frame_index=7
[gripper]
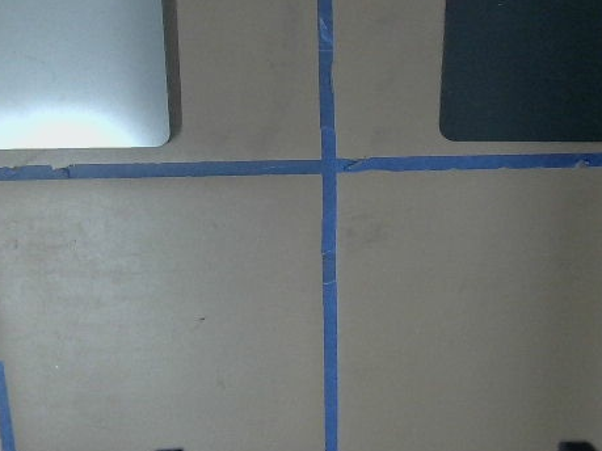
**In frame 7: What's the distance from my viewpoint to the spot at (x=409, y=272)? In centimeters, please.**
43.3 centimeters.

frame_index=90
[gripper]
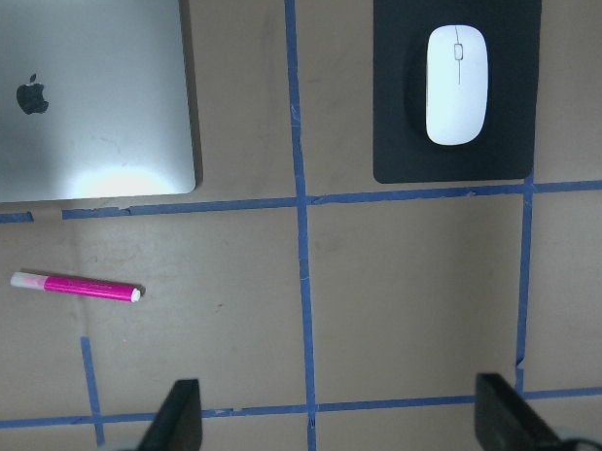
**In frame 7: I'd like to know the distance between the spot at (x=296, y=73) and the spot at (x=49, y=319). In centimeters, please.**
24.5 centimeters.

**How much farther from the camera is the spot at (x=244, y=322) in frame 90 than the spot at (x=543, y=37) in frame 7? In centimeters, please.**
9.2 centimeters.

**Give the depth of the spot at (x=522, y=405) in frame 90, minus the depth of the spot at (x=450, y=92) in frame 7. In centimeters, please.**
-28.4 centimeters.

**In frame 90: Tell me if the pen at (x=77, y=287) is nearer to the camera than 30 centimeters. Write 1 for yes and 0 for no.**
0

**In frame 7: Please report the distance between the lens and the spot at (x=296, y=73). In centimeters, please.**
40.5 centimeters.

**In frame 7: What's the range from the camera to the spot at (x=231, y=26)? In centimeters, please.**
39.9 centimeters.

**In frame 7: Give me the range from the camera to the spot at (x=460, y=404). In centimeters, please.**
45.4 centimeters.

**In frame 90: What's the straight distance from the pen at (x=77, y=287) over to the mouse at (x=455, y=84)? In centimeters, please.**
42.6 centimeters.

